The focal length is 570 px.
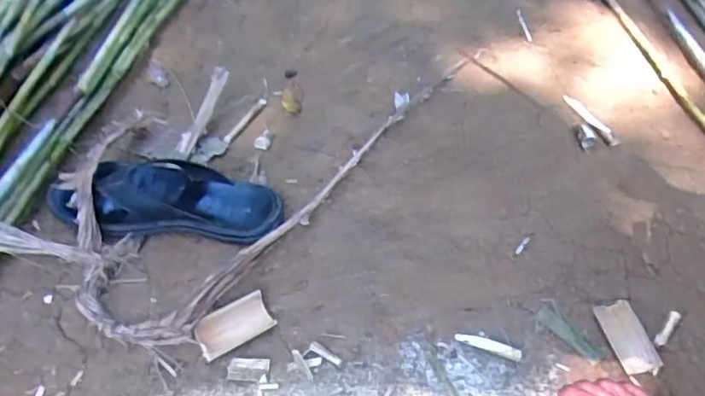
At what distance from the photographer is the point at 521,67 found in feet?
3.429

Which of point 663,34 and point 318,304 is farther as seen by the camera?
point 663,34

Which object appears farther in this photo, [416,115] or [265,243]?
[416,115]

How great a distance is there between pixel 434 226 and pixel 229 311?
28.8 centimetres

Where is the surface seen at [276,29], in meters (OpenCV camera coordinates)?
(-0.149, -0.332, 1.131)

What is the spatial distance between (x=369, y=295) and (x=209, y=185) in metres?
0.245

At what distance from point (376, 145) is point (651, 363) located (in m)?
0.448

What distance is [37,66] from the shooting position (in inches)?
34.01

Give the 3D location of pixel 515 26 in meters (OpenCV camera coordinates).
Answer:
(0.337, -0.355, 1.186)

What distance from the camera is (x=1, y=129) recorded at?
2.502 ft

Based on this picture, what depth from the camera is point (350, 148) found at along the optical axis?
85.5 cm

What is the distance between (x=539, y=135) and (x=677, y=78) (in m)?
0.342

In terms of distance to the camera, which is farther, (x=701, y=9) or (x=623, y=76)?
(x=701, y=9)

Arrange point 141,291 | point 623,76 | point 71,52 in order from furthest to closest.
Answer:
1. point 623,76
2. point 71,52
3. point 141,291

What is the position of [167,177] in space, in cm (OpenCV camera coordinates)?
(-23.9, -2.7, 74.2)

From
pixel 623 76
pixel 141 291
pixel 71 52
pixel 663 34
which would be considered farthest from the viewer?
pixel 663 34

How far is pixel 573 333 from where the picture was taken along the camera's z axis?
25.32 inches

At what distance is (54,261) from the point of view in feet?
2.109

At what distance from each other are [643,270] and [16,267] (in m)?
0.756

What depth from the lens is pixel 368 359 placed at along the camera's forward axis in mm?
613

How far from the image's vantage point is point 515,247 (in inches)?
28.72

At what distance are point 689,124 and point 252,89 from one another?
720 mm

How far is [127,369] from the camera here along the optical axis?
59.5 cm
